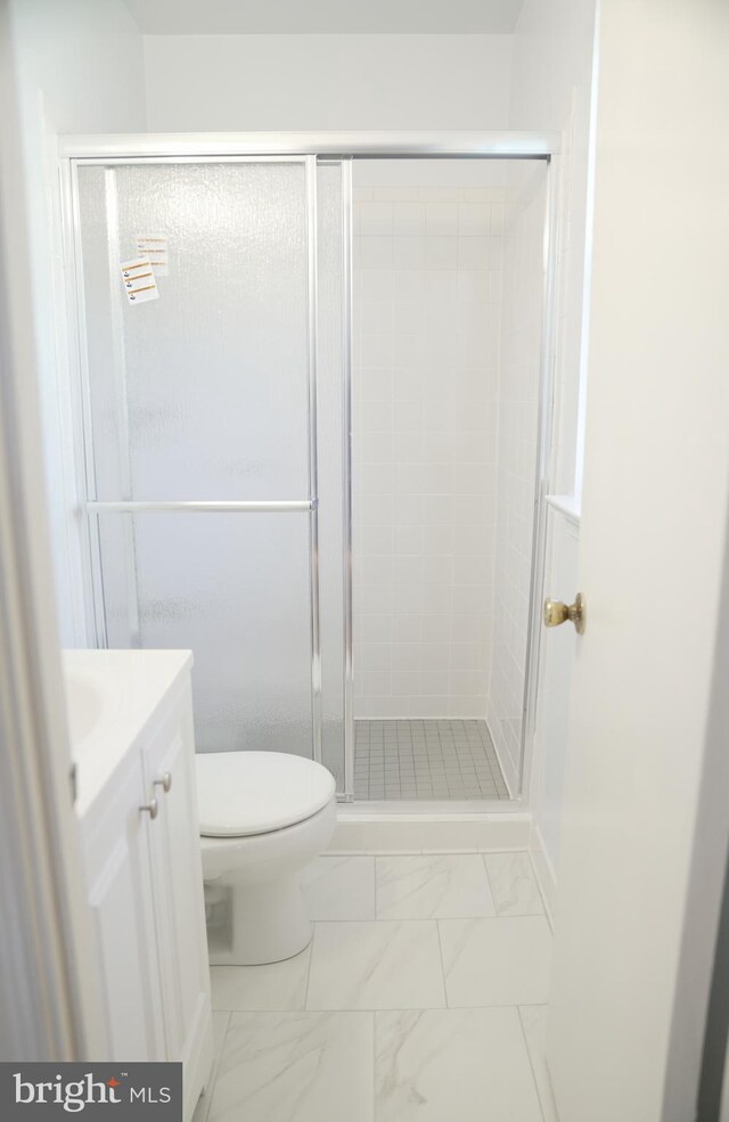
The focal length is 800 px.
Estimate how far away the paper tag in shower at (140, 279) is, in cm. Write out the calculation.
Edge pixels: (133, 260), (144, 302)
Actual size ≈ 12.0 cm
Size in pixels = √((144 - 133)² + (302 - 260)²) = 43 px
Depth = focal length × actual size / size in pixels = 800 × 12.0 / 43 = 223.3 cm
